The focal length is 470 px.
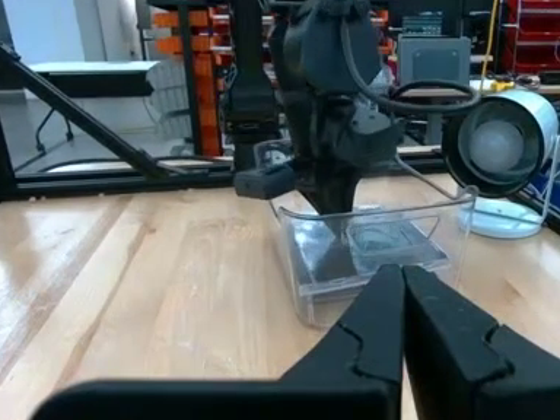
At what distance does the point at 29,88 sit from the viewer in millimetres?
710

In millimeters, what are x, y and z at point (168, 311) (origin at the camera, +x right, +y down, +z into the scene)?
(-95, 89, 438)

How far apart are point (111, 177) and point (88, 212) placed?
99 millimetres

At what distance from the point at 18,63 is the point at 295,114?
476 millimetres

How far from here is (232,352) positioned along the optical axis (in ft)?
1.233

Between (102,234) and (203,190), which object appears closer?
(102,234)

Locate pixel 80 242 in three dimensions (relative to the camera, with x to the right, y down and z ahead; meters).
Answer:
(-0.226, 0.038, 0.590)

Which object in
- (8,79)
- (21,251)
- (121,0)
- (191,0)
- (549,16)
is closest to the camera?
(21,251)

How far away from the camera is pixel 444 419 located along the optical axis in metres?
0.070

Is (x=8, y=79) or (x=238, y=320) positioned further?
(x=8, y=79)

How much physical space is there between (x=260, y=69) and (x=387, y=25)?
163.6cm

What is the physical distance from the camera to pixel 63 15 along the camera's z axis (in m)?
4.416

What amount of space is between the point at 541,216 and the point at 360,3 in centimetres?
35.5

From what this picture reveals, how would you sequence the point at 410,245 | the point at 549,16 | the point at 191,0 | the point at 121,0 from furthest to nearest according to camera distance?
the point at 121,0 → the point at 549,16 → the point at 191,0 → the point at 410,245

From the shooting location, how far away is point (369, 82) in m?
0.363

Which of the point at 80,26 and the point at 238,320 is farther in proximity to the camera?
the point at 80,26

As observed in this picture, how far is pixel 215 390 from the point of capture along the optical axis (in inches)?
1.43

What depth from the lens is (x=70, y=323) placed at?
1.427ft

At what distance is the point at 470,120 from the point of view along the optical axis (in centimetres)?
48.8

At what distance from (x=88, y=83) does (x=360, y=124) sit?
3690 mm

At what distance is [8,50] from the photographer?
0.707 metres

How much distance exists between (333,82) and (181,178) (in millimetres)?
438

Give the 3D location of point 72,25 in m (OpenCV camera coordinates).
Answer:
(-1.794, -1.625, 4.449)
